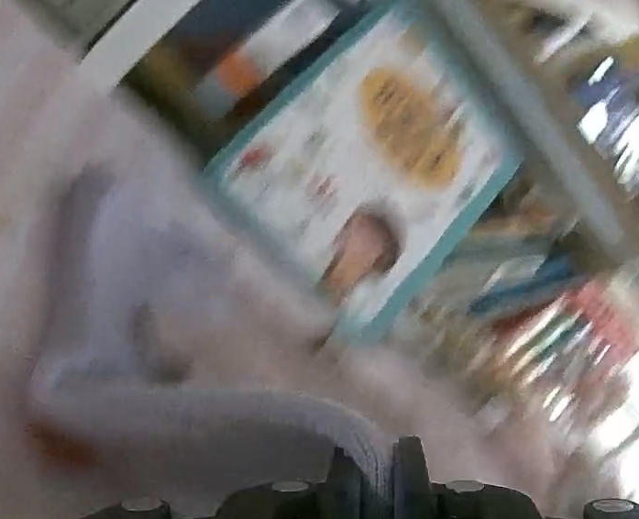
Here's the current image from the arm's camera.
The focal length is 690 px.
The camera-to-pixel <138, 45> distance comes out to 0.570 meters.
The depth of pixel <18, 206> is 0.352 meters.
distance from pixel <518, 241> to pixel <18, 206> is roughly 0.640 meters
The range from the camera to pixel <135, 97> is 0.623 meters.
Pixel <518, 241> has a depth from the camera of 0.839 meters.
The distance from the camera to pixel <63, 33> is 0.611 meters.
